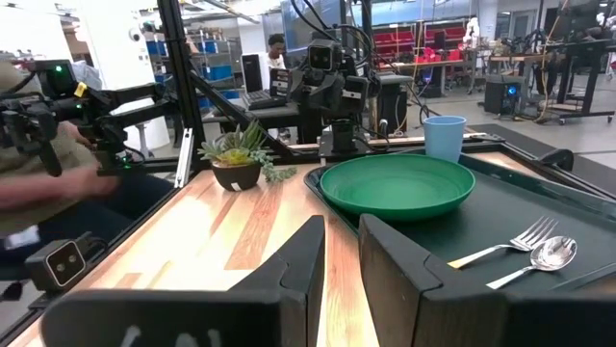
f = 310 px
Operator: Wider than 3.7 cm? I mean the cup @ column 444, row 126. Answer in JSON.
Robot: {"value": true}
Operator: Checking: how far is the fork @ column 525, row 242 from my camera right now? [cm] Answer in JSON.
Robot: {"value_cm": 40.2}
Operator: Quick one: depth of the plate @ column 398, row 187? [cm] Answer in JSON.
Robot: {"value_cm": 58.0}
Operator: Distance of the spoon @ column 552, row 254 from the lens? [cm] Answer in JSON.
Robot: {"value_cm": 37.2}
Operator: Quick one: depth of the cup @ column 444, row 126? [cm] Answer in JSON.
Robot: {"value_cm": 59.3}
